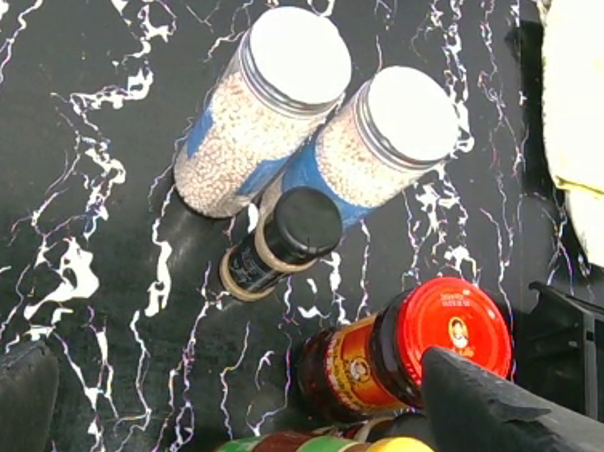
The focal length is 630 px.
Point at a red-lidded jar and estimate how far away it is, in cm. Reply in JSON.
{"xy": [356, 371], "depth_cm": 35.5}
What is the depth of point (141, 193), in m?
0.423
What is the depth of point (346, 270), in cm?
46.5
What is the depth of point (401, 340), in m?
0.309
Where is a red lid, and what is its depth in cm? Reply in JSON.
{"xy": [449, 314], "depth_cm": 31.7}
